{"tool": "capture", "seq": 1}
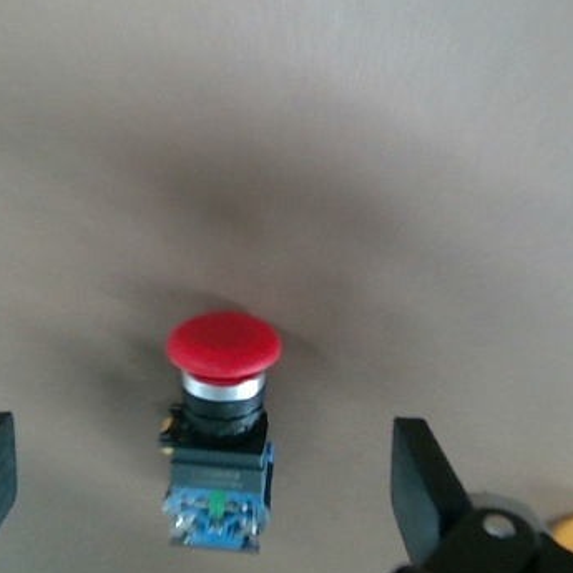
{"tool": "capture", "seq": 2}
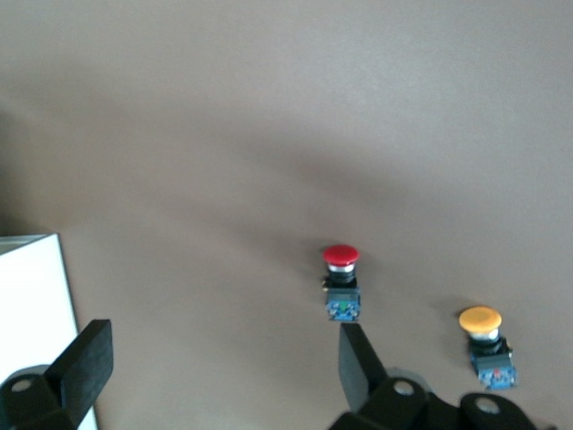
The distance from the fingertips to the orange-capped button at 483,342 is 35 cm.
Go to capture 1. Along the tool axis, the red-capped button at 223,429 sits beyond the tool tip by 5 cm.
